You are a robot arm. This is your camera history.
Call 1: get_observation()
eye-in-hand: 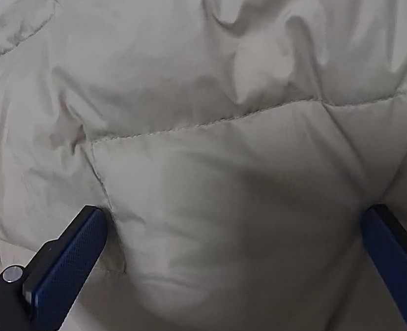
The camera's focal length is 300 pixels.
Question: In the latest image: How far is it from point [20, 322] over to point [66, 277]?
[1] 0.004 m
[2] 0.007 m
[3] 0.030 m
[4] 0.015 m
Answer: 3

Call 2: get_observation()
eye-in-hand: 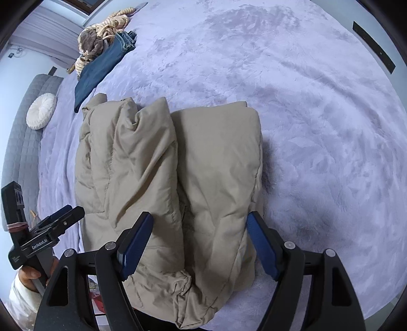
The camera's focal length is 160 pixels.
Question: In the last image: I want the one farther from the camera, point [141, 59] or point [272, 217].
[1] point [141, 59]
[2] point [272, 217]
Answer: 1

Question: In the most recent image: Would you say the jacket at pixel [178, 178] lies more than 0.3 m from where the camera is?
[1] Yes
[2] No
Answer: 2

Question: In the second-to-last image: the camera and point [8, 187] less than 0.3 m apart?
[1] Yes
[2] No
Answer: 1

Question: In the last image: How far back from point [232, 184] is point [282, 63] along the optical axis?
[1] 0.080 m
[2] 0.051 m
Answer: 1

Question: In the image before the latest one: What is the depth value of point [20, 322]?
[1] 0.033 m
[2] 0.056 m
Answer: 2

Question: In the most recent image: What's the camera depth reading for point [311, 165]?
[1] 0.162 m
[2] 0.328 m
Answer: 1

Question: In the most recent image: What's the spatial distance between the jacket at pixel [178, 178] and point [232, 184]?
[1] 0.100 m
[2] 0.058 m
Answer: 2

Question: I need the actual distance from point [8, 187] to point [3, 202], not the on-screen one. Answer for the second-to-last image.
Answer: 0.013 m

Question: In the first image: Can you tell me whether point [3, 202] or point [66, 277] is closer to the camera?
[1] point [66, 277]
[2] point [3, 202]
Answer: 1

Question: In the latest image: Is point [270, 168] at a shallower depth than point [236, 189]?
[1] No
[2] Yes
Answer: 1

